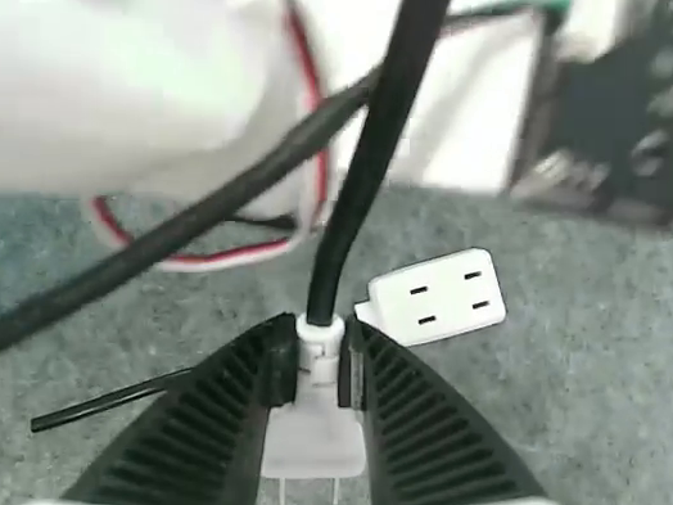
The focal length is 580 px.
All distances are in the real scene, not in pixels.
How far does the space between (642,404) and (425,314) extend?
11.1 centimetres

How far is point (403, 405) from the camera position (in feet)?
0.337

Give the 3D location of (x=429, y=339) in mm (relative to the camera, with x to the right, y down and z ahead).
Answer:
(40, 37, 248)

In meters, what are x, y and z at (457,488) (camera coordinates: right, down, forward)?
(0.017, 0.033, 0.084)

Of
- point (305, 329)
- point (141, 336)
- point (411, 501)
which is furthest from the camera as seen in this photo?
point (141, 336)

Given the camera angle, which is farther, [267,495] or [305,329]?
[267,495]

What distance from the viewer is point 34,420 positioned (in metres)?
0.223

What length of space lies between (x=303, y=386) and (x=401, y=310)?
125mm

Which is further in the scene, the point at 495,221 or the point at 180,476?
the point at 495,221

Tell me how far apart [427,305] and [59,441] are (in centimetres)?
15.3

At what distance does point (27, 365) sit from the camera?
0.222 m

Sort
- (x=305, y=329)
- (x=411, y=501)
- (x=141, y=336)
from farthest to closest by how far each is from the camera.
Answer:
(x=141, y=336), (x=305, y=329), (x=411, y=501)

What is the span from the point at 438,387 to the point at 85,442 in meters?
0.172

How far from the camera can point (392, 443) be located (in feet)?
0.310

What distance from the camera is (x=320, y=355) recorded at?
0.124 metres

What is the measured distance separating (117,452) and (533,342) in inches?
8.23

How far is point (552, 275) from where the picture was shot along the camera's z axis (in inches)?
10.28

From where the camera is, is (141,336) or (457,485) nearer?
(457,485)

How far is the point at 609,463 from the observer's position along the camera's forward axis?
26.3 centimetres

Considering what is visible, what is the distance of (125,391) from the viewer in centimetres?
22.8

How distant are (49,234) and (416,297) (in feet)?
0.482

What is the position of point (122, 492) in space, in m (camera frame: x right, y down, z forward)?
(-0.029, 0.033, 0.081)

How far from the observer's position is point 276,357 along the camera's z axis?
11.5cm
